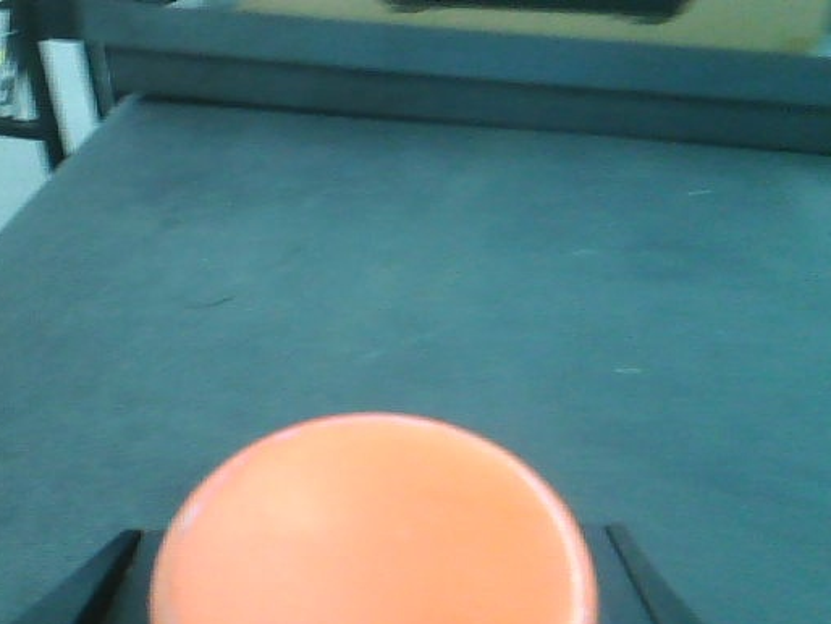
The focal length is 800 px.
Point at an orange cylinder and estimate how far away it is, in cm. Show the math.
Pixel: (372, 605)
Opposite edges: (151, 594), (595, 594)
Apparent span = 595 - 151 = 444 px
Real span ~ 4.5 cm
Distance = focal length * real span / apparent span = 800 * 4.5 / 444 = 8.1 cm
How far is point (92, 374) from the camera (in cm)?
44.2
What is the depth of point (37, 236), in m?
0.551
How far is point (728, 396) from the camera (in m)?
0.434
